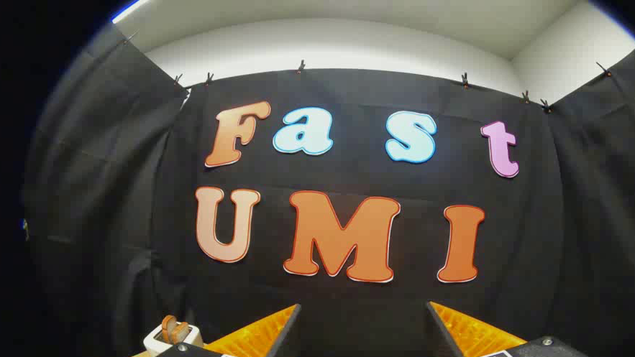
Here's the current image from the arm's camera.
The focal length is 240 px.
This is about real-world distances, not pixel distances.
point 256,78 / point 386,88 distance ... 66.6cm
point 439,203 / point 393,355 distance ... 65.7cm
point 338,201 / point 360,123 distance ... 36.4cm
depth reading for point 256,78 ... 112.4cm
point 546,140 z distance from camera ... 73.9cm
point 338,201 z-depth ... 78.4cm
